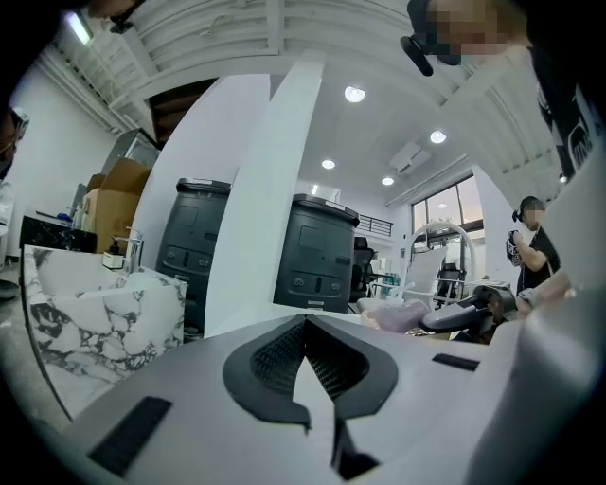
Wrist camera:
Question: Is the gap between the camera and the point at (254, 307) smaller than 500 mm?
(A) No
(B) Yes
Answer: (B)

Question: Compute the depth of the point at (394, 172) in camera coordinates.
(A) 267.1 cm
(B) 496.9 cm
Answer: (B)

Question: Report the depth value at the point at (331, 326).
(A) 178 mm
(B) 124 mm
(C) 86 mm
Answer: (C)

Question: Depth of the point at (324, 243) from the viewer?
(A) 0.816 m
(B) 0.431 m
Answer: (A)

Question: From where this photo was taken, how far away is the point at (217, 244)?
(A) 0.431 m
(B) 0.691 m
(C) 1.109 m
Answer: (A)

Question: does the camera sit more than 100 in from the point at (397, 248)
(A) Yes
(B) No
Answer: (A)

